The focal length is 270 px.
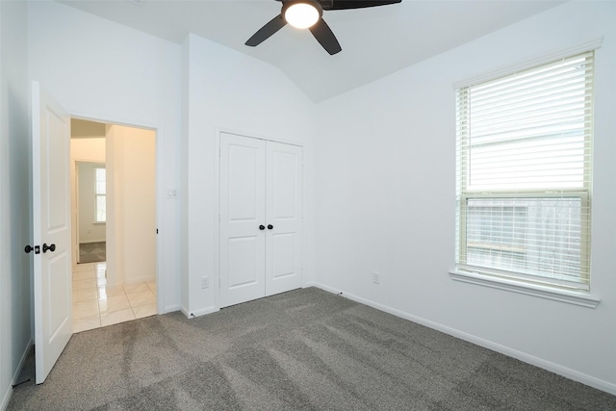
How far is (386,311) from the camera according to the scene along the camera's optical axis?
313cm

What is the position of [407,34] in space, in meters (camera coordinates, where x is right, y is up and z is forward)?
(0.97, 1.67, 2.63)

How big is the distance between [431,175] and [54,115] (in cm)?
335

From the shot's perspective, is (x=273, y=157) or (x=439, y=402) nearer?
(x=439, y=402)

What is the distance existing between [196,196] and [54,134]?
1.25 metres

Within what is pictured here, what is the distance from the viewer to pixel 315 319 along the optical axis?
2.95 meters

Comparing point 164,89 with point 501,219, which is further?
point 164,89

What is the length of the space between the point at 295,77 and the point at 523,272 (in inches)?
134

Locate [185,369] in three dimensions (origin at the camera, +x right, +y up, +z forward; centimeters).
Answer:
(-93, -124, 205)

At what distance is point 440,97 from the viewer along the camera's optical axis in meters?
2.69

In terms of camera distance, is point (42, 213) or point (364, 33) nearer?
point (42, 213)

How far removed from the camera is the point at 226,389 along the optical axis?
6.02ft

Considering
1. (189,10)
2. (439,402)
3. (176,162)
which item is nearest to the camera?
(439,402)

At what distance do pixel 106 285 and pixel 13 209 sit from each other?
101 inches

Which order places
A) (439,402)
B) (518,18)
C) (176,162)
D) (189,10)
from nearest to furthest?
(439,402), (518,18), (189,10), (176,162)

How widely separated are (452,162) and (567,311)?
4.72ft

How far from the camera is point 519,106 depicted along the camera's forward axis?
225 cm

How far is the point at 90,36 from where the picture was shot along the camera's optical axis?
2639mm

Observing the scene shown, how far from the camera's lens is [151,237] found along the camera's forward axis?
4.34 m

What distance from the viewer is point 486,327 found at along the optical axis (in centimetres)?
238

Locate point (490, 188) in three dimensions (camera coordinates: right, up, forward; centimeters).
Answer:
(164, 16, 242)

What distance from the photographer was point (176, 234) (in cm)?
315

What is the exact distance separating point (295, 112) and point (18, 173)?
2952mm
